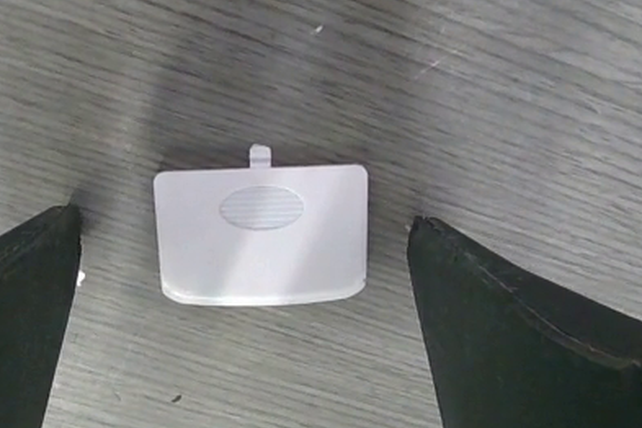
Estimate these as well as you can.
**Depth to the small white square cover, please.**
15.1 cm

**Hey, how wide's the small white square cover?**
4.9 cm

